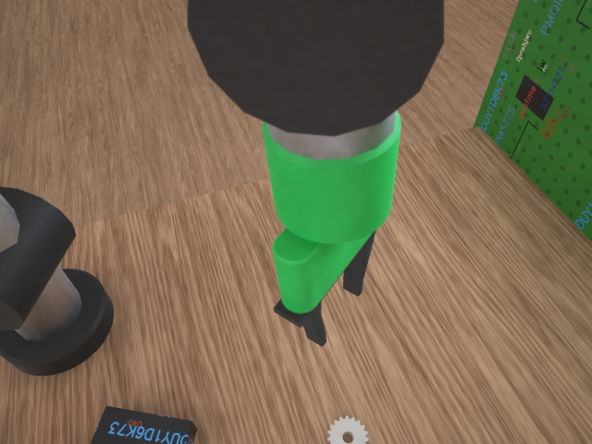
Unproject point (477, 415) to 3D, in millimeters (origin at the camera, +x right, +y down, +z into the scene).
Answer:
(180, 192, 446)

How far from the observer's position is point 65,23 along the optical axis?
2516 mm

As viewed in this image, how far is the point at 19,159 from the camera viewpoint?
1.792m

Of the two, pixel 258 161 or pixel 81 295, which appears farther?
pixel 258 161

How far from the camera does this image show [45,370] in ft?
1.519

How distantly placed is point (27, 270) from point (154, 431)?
184mm

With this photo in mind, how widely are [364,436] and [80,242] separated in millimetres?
424

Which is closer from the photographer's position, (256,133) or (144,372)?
(144,372)

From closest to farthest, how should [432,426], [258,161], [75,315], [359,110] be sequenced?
1. [359,110]
2. [432,426]
3. [75,315]
4. [258,161]

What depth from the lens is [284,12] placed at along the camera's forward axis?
152 millimetres

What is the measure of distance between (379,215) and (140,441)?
31.7cm

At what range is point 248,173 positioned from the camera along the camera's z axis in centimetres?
172.5

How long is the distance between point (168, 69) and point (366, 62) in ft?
7.372

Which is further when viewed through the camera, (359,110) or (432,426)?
(432,426)

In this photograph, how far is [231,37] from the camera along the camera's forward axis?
0.162 meters

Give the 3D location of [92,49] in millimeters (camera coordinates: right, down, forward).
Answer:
(-1059, -896, 2332)

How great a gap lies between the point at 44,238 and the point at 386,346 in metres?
0.359

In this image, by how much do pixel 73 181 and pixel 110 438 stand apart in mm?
1505

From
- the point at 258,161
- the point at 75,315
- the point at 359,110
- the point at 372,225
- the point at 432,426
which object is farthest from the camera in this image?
the point at 258,161

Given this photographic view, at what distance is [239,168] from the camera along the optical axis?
5.717 feet

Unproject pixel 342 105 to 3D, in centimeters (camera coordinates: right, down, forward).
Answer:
(1.8, -4.6, 17.6)

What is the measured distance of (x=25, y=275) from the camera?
383mm

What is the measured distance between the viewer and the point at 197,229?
60.2cm
